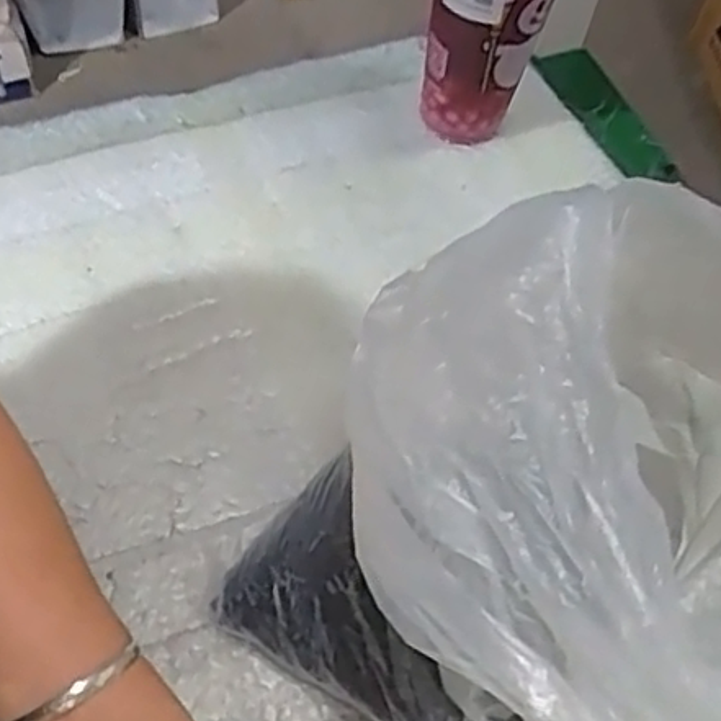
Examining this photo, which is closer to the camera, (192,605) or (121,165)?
(192,605)

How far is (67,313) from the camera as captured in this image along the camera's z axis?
52.0 centimetres

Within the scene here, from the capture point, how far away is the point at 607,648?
23.5 cm

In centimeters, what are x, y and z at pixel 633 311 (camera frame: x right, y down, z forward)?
(9.4, -1.7, 32.6)

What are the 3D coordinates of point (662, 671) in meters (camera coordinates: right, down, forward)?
(0.073, 0.076, 0.229)

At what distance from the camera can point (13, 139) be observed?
590mm

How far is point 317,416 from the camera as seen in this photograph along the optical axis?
49.7cm

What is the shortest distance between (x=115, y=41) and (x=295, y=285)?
4.557ft

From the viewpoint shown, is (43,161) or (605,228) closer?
(605,228)

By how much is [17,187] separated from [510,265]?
0.387 m

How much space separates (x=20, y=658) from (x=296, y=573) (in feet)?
0.431

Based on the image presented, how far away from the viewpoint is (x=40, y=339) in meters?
0.508

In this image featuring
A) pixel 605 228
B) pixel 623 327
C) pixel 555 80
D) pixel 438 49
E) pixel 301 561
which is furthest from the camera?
pixel 555 80

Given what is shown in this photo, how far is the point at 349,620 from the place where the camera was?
395mm

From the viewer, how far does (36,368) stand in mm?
494

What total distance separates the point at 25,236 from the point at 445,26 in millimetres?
278

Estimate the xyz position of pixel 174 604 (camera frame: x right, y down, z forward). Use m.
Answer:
(-0.090, 0.118, 0.439)

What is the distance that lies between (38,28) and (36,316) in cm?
139.9

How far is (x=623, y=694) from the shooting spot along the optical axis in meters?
0.231

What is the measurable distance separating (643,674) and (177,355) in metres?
0.341

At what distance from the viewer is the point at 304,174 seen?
23.32 inches

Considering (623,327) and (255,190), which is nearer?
(623,327)

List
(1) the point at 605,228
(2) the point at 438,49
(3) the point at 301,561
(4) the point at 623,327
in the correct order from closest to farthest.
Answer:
1. (1) the point at 605,228
2. (4) the point at 623,327
3. (3) the point at 301,561
4. (2) the point at 438,49
